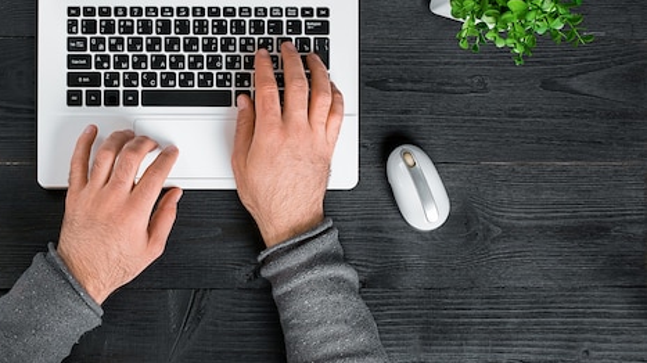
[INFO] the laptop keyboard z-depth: 1153 millimeters
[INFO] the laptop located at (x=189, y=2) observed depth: 1154 millimeters
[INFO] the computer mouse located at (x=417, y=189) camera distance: 1120 millimeters
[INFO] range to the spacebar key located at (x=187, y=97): 1152 millimeters
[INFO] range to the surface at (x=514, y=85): 1187 millimeters
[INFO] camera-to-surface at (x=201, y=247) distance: 1191 millimeters
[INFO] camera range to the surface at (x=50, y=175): 1171 millimeters
